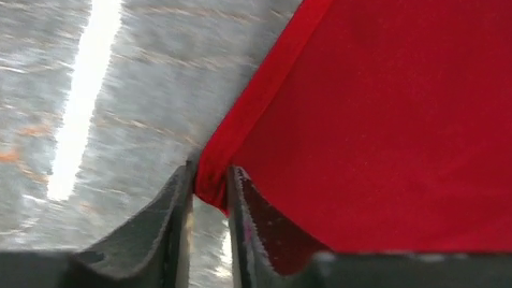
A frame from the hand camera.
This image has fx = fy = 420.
Prompt: tcp to the red cloth seen at (396, 120) along the approach axis, how far
Answer in mm.
Response: 11 mm

Prompt: The red cloth seen at (396, 120) is on the left or the right of the end effector?
Response: right

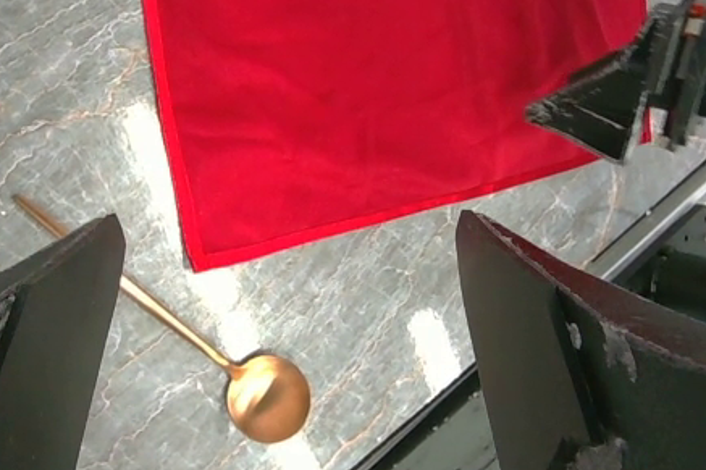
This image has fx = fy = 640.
Prompt: tcp to the spoon seen at (270, 391) along the approach axis, how far
Answer in mm.
Response: 45 mm

Prompt: The spoon seen at (270, 391) is on the left or the right of the end effector?
Response: left

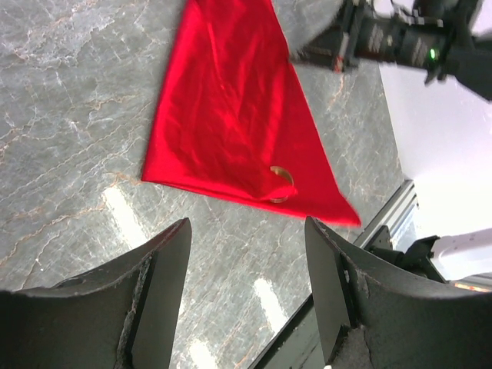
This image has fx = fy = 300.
Prompt: tcp to the red cloth seen at (233, 118) along the approach axis, how far
Answer in mm.
Response: 239 mm

Prompt: The red cloth seen at (233, 118) is on the left or the right of the end effector?
Response: left

